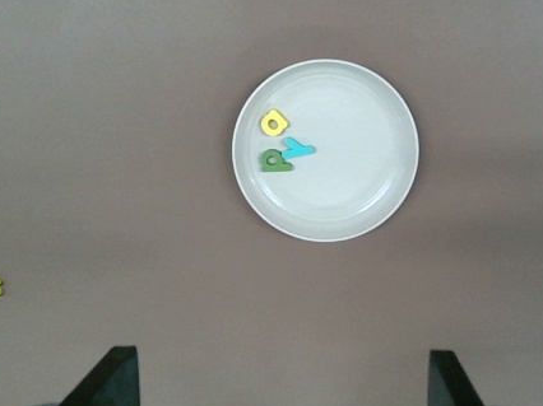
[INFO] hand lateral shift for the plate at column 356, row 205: right by 5.5cm
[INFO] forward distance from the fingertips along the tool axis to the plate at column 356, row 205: 39.7cm
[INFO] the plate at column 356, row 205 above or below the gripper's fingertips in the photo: above
